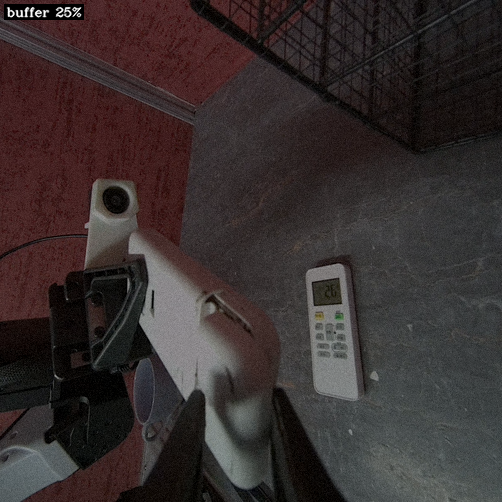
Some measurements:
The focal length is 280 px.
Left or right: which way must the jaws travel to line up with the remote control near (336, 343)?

right

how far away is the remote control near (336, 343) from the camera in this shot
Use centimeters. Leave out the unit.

30.2

